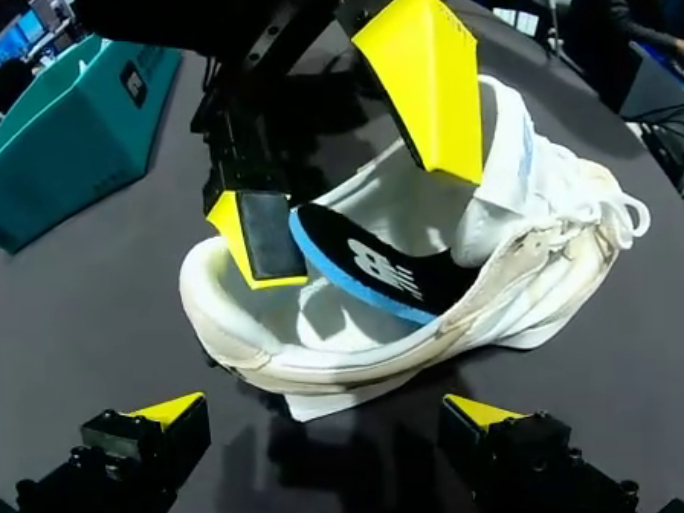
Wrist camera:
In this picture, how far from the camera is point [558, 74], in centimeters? 33.3
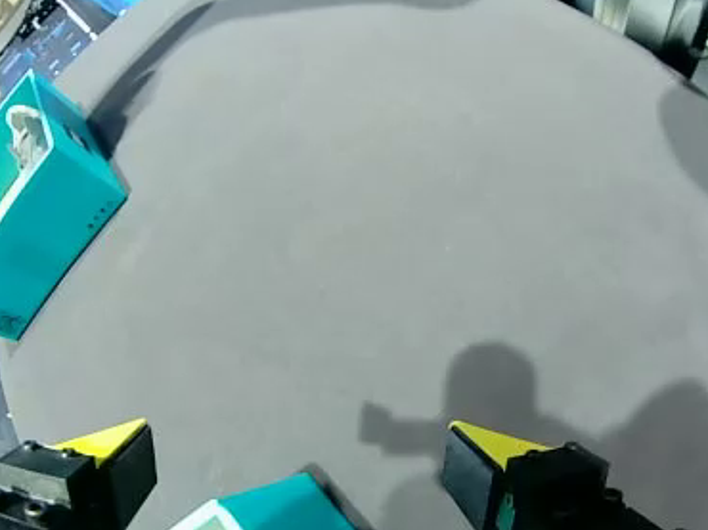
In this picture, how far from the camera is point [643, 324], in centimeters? 28.1
